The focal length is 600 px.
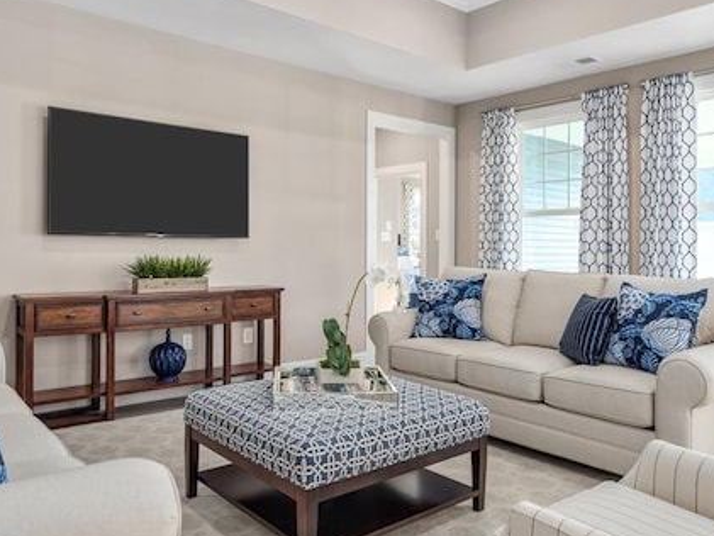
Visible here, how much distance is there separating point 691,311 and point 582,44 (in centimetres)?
235

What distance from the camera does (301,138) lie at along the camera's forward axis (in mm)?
5129

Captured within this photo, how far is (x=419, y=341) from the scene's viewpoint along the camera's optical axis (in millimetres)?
3913

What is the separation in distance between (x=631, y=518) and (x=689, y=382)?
51.8 inches

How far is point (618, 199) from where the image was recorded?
4945mm

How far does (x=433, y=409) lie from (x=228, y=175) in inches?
114

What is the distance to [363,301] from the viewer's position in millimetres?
5729

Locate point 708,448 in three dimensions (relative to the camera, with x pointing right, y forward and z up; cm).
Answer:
(159, 269, -82)

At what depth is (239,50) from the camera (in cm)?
467

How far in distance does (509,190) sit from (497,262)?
707mm

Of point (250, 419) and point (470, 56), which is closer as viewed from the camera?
point (250, 419)

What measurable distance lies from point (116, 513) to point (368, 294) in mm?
4643

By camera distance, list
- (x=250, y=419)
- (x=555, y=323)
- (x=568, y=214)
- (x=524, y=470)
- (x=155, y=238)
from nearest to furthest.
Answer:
1. (x=250, y=419)
2. (x=524, y=470)
3. (x=555, y=323)
4. (x=155, y=238)
5. (x=568, y=214)

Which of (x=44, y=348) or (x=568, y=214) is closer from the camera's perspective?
(x=44, y=348)

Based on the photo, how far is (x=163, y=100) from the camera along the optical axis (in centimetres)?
436

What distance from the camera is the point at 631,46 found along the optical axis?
4.41 meters

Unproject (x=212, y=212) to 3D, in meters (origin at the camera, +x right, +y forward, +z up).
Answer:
(-1.09, 4.58, 0.42)

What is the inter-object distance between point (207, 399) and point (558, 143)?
441 centimetres

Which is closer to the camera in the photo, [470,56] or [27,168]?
[27,168]

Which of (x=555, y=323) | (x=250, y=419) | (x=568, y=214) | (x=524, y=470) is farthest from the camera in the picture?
(x=568, y=214)

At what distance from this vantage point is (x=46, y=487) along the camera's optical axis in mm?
1132

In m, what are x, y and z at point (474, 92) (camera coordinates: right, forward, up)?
(1.14, 5.81, 1.71)

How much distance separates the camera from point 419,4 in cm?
464
